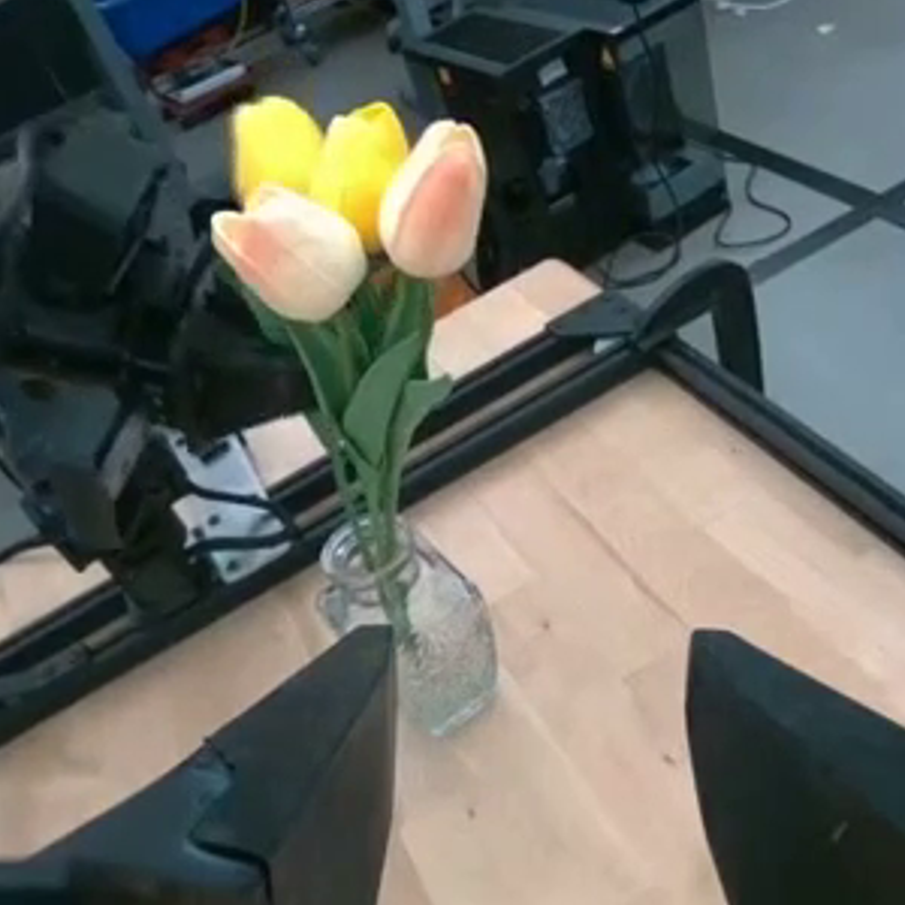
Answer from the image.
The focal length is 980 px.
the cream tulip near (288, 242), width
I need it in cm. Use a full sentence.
The cream tulip near (288, 242) is approximately 4.1 centimetres in width.

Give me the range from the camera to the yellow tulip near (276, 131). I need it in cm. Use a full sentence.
From the viewpoint of this photo, the yellow tulip near (276, 131) is 31.3 centimetres away.

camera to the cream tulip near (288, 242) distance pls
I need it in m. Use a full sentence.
Measured from the camera, the cream tulip near (288, 242) is 0.288 metres away.

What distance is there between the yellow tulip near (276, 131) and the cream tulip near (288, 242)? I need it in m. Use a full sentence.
The estimated distance from the cream tulip near (288, 242) to the yellow tulip near (276, 131) is 0.050 metres.

